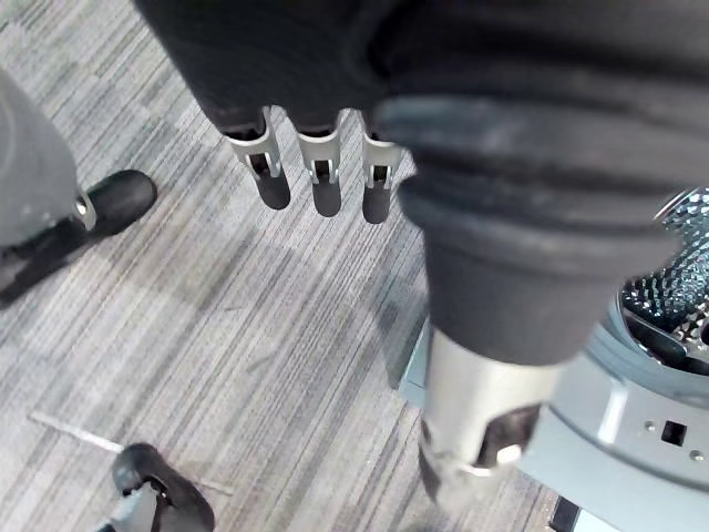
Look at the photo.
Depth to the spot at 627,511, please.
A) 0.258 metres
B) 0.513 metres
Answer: A
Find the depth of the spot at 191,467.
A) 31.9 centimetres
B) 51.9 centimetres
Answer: B
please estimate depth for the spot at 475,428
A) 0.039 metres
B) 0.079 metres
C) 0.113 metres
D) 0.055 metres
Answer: B
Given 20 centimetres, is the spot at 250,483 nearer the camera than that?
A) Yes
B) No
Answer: B
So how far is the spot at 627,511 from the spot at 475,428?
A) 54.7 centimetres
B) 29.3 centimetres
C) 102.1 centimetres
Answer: B
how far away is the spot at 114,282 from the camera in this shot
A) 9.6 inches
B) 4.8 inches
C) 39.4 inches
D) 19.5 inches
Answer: D
